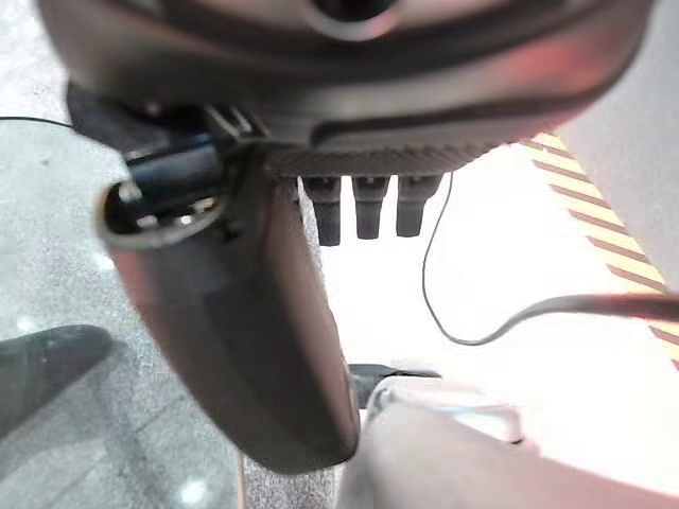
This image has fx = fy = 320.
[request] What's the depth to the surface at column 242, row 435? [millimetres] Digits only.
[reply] 81
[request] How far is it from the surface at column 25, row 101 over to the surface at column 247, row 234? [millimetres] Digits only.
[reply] 961
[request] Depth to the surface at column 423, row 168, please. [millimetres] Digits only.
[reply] 70
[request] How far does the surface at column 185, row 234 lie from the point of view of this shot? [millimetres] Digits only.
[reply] 53
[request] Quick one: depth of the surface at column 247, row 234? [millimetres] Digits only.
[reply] 58
